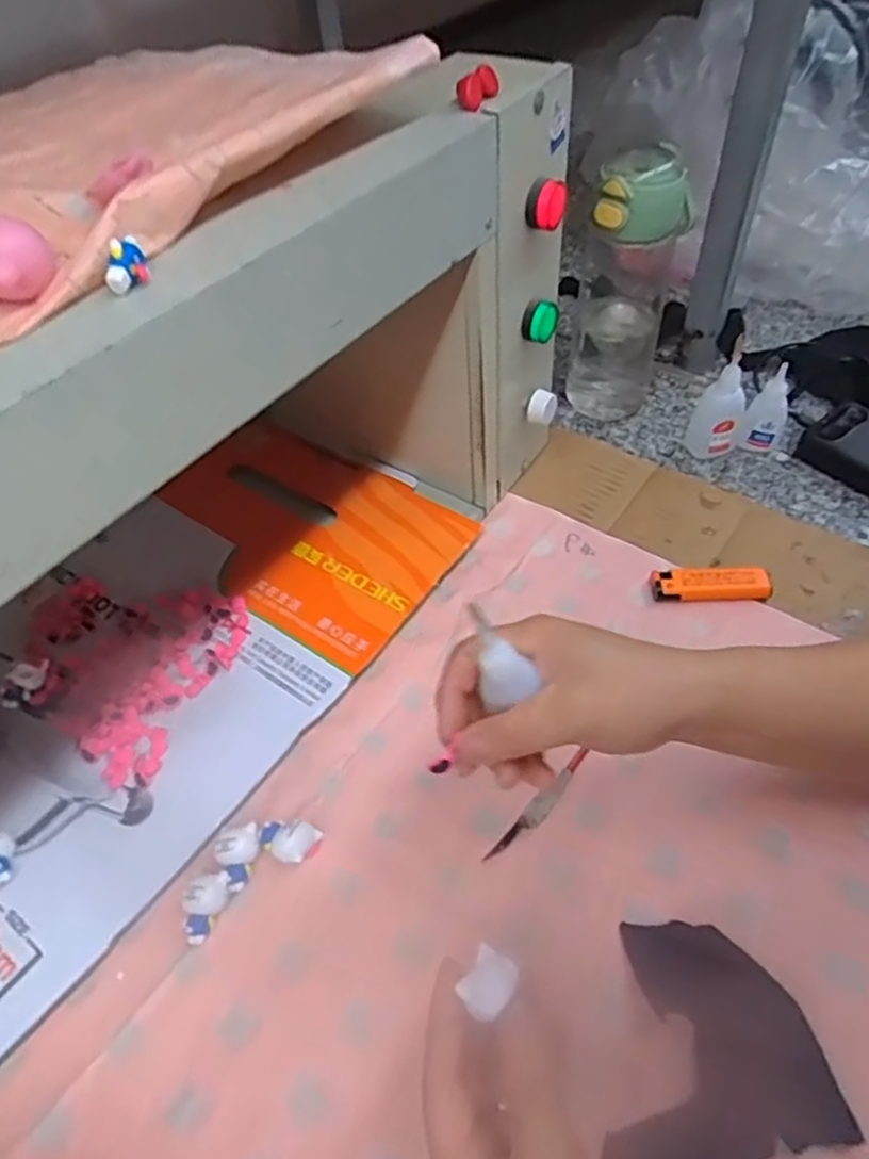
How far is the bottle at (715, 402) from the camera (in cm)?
60.7
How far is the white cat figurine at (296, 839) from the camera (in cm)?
41.2
